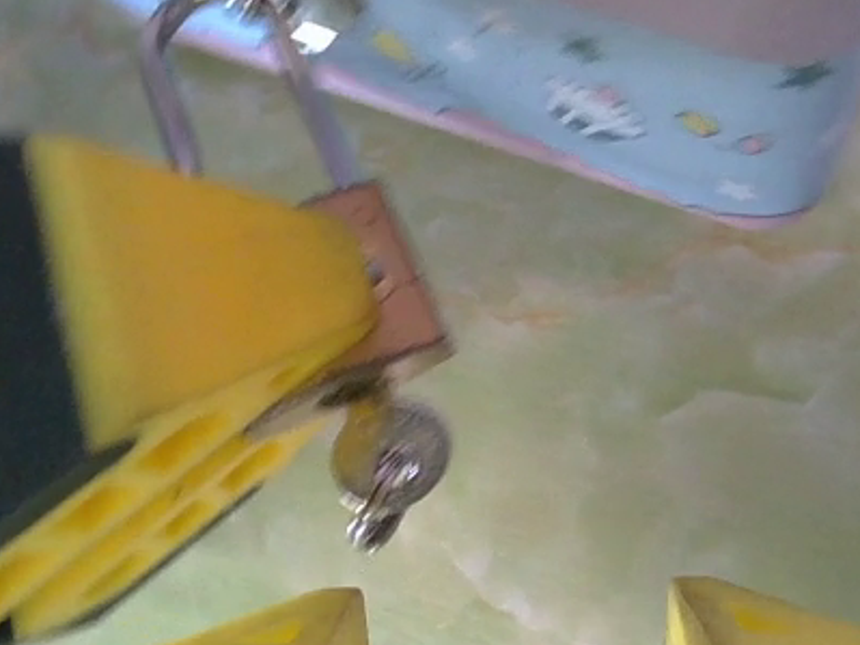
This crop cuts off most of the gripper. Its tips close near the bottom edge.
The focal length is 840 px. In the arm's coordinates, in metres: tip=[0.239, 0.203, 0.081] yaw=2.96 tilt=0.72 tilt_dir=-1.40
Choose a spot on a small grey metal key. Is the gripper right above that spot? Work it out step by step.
Small grey metal key: pixel (389, 467)
Going straight down, the gripper lands at: (621, 568)
Gap right in the image ≈ -0.018 m
Gap up in the image ≈ 0.018 m
Image right, in the arm's axes = (cos(yaw), sin(yaw)) = (cos(2.96), sin(2.96)) = (-0.984, 0.181)
Image up, in the arm's axes = (-sin(yaw), cos(yaw)) = (-0.181, -0.984)
Move = gap right * image right + gap up * image up = -0.018 * (-0.984, 0.181) + 0.018 * (-0.181, -0.984) = (0.014, -0.021) m
Target = tip + move = (0.239, 0.203) + (0.014, -0.021) = (0.253, 0.182) m
Length of the move = sqrt(0.014^2 + (-0.021)^2) = 0.025 m
Lined up (within 0.02 m)? 0.025 >= 0.02, so no
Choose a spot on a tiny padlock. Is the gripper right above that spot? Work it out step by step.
Tiny padlock: pixel (391, 272)
Going straight down, the gripper lands at: (621, 568)
Gap right in the image ≈ -0.017 m
Gap up in the image ≈ 0.043 m
Image right, in the arm's axes = (cos(yaw), sin(yaw)) = (cos(2.96), sin(2.96)) = (-0.984, 0.181)
Image up, in the arm's axes = (-sin(yaw), cos(yaw)) = (-0.181, -0.984)
Move = gap right * image right + gap up * image up = -0.017 * (-0.984, 0.181) + 0.043 * (-0.181, -0.984) = (0.009, -0.045) m
Target = tip + move = (0.239, 0.203) + (0.009, -0.045) = (0.248, 0.158) m
Length of the move = sqrt(0.009^2 + (-0.045)^2) = 0.046 m
Lined up (within 0.02 m)? 0.046 >= 0.02, so no
